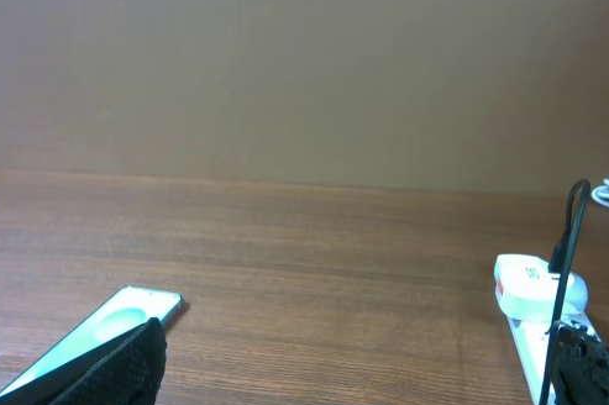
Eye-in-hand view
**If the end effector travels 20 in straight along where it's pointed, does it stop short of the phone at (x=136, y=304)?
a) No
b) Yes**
a) No

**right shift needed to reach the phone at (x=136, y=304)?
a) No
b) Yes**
a) No

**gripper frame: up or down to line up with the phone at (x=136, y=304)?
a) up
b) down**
b) down

